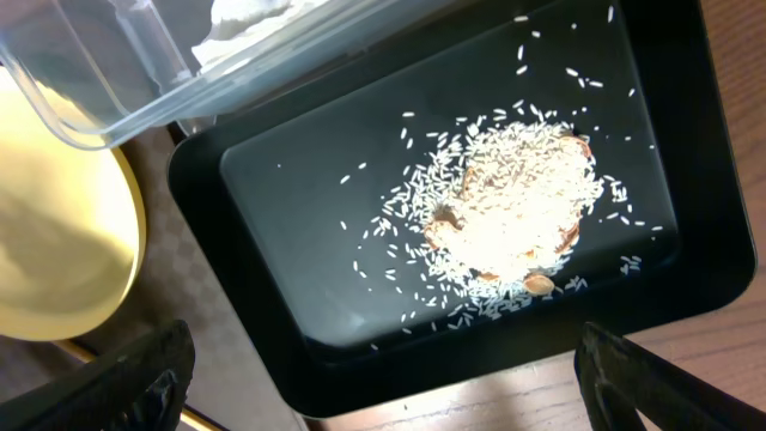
Give the lateral move that would center the gripper on the yellow plate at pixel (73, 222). Answer: left 21.6 cm
Please estimate the fingertips' distance from the black tray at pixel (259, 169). Answer: 18.1 cm
How far does the hand have to reach forward to get level with the yellow plate? Answer: 17.0 cm
